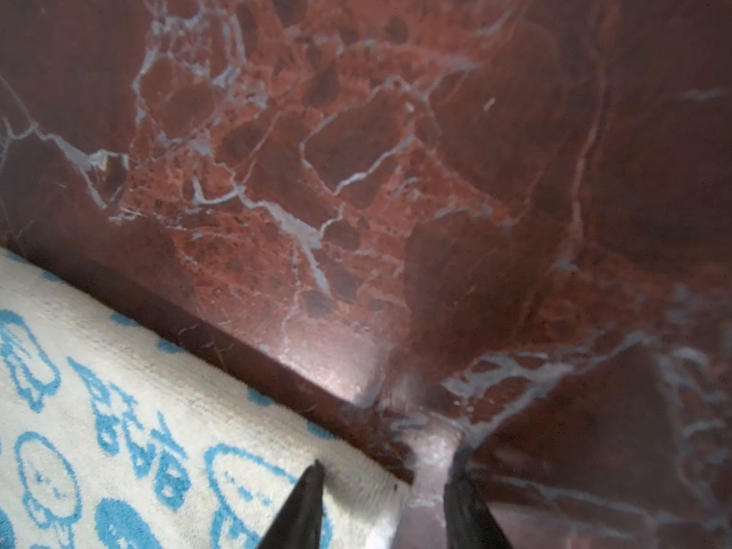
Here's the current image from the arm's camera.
camera-to-point at 649,247 distance (cm): 6.5
the point at 70,545 depth from viewpoint (cm): 17.9
depth excess of the point at 78,272 over the point at 264,75 (cm): 4.8
deeper of the point at 15,164 and the point at 438,23: point at 15,164
the point at 541,344 depth from viewpoint (cm): 7.6
